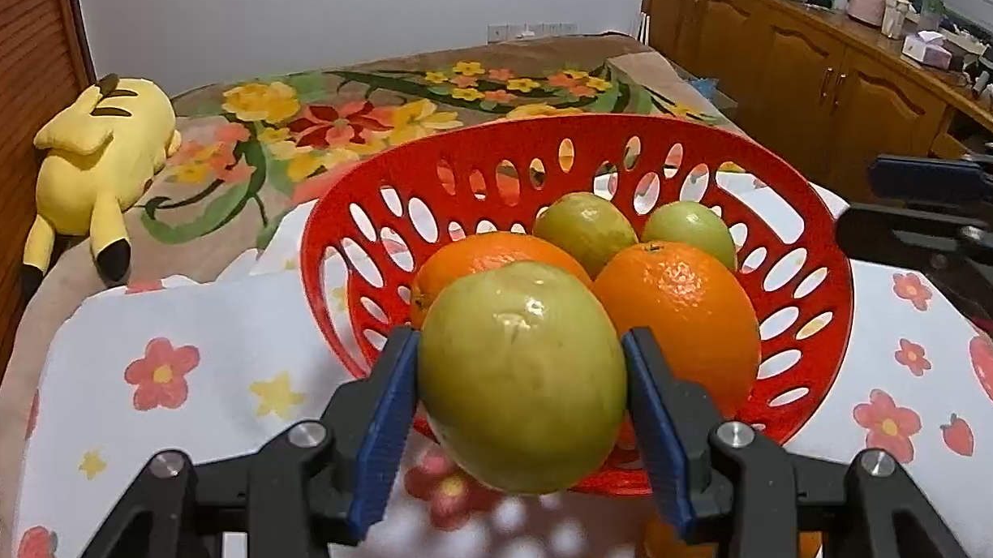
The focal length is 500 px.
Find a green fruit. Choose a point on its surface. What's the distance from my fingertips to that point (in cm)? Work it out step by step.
Where the fingertips would meet: pixel (525, 337), depth ≈ 13.1 cm
Green fruit: pixel (523, 376), depth ≈ 9.6 cm
Forward = object depth − fingertip depth = 9.6 − 13.1 = -3.5 cm
Right of the fingertips ≈ 0.0 cm
Down from the fingertips ≈ -0.1 cm
Straight-line distance = √(forward² + right² + down²) = √((-3.5)² + 0.0² + (-0.1)²) = 3.5 cm
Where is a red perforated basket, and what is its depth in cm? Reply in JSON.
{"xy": [807, 311], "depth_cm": 20.7}
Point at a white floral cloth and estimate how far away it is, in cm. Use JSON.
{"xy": [207, 360], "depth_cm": 23.9}
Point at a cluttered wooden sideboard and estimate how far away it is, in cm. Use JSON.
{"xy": [815, 52], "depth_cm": 137.1}
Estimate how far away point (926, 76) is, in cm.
100.8
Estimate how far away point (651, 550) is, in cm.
16.7
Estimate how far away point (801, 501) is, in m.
0.06
